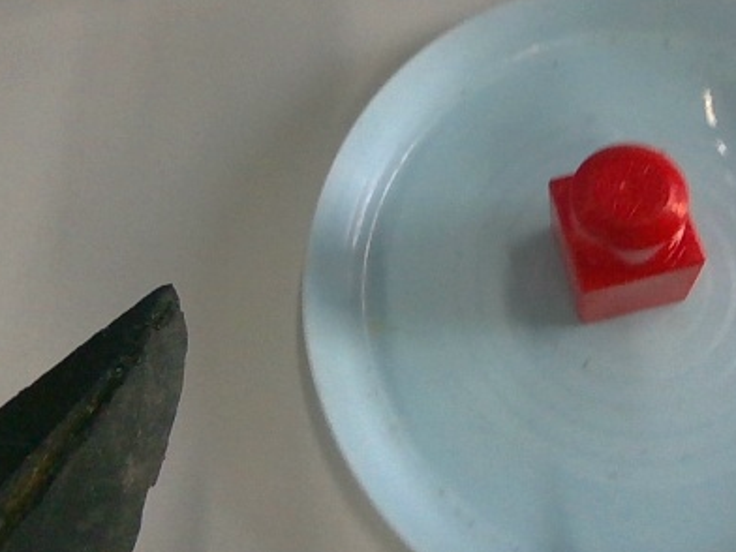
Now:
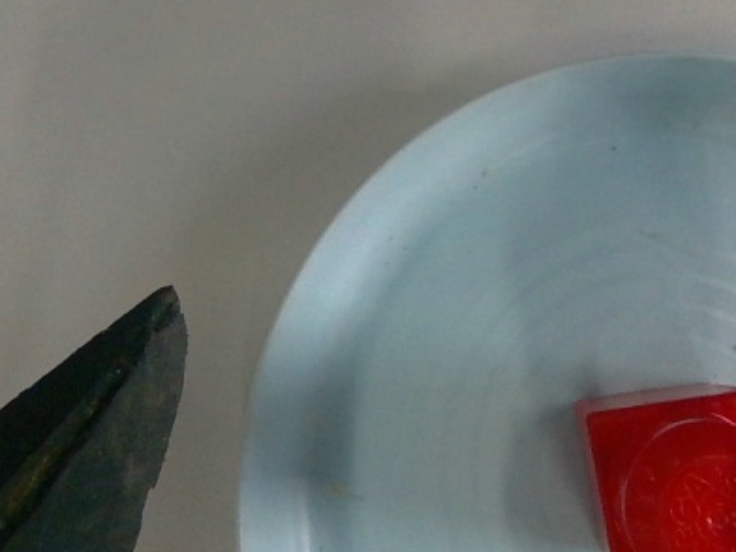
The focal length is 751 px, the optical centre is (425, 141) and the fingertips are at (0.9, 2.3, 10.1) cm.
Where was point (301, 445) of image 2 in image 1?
[347, 287]
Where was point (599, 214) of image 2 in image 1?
[550, 107]
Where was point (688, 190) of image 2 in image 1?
[612, 83]
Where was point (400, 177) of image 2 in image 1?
[401, 96]
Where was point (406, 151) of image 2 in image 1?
[399, 75]
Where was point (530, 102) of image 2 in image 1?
[488, 31]
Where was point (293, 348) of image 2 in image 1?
[334, 219]
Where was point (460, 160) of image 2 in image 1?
[444, 82]
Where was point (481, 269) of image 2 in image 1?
[468, 156]
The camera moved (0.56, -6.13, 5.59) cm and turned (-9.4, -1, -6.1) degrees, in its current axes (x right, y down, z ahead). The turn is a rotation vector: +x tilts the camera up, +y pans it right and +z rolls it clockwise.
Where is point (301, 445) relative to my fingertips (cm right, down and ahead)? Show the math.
Match in image 1: (347, 287)
Lens distortion: small
Without the rotation = (347, 287) rotated by (9.4, 1, 6.1) degrees = (353, 154)
Parallax in y = 154 − 445 = -291 px
Pixels from centre = 154 − 141 = 13 px
Depth = (focal length × move down − pixels from centre × move ahead) / parallax = (751 × (-6.13) − 13 × 5.59) / (-291) = (-4603.63 − 72.67) / (-291) = -4676.3 / (-291) = 16.1 cm
Right of the camera = (x − centre x) × depth / focal length = (301 − 425) × 16.1 / 751 = -2.7 cm
Down from the camera = (y − centre y) × depth / focal length = (445 − 141) × 16.1 / 751 = 6.5 cm
From the fingertips = (right, down, depth) − fingertips = (-2.7, 6.5, 16.1) − (0.9, 2.3, 10.1) = (-3.6, 4.2, 6.0) cm
Between the fingers? no
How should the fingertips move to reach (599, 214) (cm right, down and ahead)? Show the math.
Match in image 1: (550, 107)
Lens distortion: small
Without the rotation = (550, 107) rotated by (9.4, 1, 6.1) degrees = (576, -4)
Parallax in y = -4 − 214 = -218 px
Pixels from centre = -4 − 141 = -145 px
Depth = (focal length × move down − pixels from centre × move ahead) / parallax = (751 × (-6.13) − (-145) × 5.59) / (-218) = (-4603.63 − (-810.55)) / (-218) = -3793.08 / (-218) = 17.4 cm
Right of the camera = (x − centre x) × depth / focal length = (599 − 425) × 17.4 / 751 = 4.0 cm
Down from the camera = (y − centre y) × depth / focal length = (214 − 141) × 17.4 / 751 = 1.7 cm
From the fingertips = (right, down, depth) − fingertips = (4.0, 1.7, 17.4) − (0.9, 2.3, 10.1) = (3.1, -0.6, 7.3) cm
Between the fingers? no
